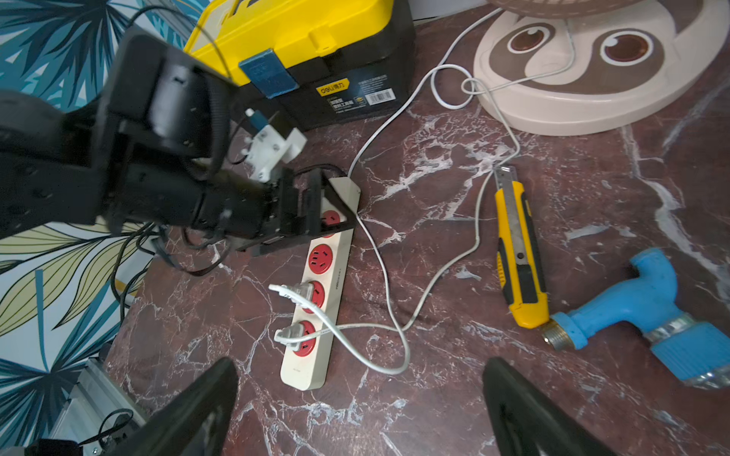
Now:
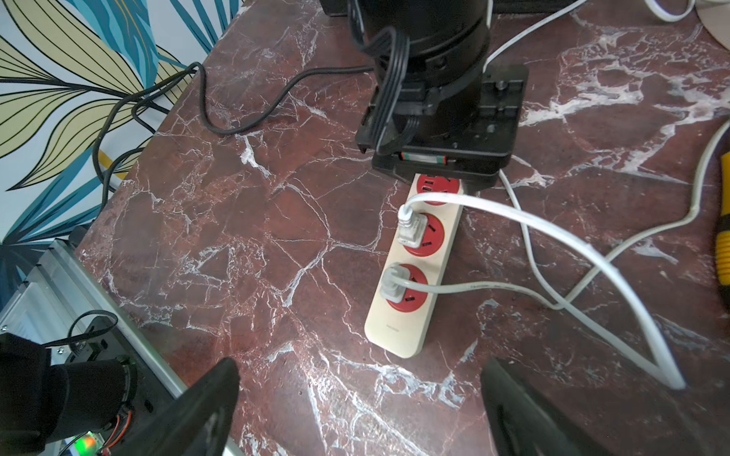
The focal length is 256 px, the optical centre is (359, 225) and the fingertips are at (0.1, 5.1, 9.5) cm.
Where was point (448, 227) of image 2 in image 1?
[327, 289]
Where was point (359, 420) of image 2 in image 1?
[299, 452]
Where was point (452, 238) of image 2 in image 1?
[335, 295]
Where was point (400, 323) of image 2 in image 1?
[301, 365]
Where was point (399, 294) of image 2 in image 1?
[295, 345]
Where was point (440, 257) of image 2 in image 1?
[323, 311]
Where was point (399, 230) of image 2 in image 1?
[295, 302]
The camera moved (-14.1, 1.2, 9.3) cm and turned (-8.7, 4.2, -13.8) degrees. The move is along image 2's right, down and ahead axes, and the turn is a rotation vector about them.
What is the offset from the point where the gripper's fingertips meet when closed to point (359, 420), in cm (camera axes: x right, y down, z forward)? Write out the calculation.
In image 1: (299, 452)
Lens distortion: small
Corrected for the turn = (299, 452) rotated by (8.7, -4.2, 13.8) degrees = (242, 375)
Parallax in x = 242 - 359 = -117 px
Pixels from centre = 242 - 359 = -117 px
Depth = (focal length × move right - pixels from centre × move ahead) / parallax = (256 × (-14.1) - (-117) × 9.3) / (-117) = (-3609.6 - (-1088.1)) / (-117) = -2521.5 / (-117) = 21.6 cm
Right of the camera ≈ 0.0 cm
Down from the camera ≈ 15.4 cm
Offset = (right, down, depth) - fingertips = (0.0, 15.4, 21.6) - (0.1, 5.1, 9.5) = (-0.1, 10.3, 12.1) cm
Would the fingertips close on that exact spot? no
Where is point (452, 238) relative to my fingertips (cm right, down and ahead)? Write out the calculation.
In image 1: (335, 295)
Lens distortion: small
Corrected for the turn = (335, 295) rotated by (8.7, -4.2, 13.8) degrees = (306, 246)
Parallax in x = 306 - 452 = -146 px
Pixels from centre = 306 - 359 = -53 px
Depth = (focal length × move right - pixels from centre × move ahead) / parallax = (256 × (-14.1) - (-53) × 9.3) / (-146) = (-3609.6 - (-492.9)) / (-146) = -3116.7 / (-146) = 21.3 cm
Right of the camera = (x - centre x) × depth / focal length = (452 - 359) × 21.3 / 256 = 7.7 cm
Down from the camera = (y - centre y) × depth / focal length = (238 - 225) × 21.3 / 256 = 1.1 cm
Offset = (right, down, depth) - fingertips = (7.7, 1.1, 21.3) - (0.1, 5.1, 9.5) = (7.6, -4.0, 11.8) cm
Would the fingertips close on that exact spot? no
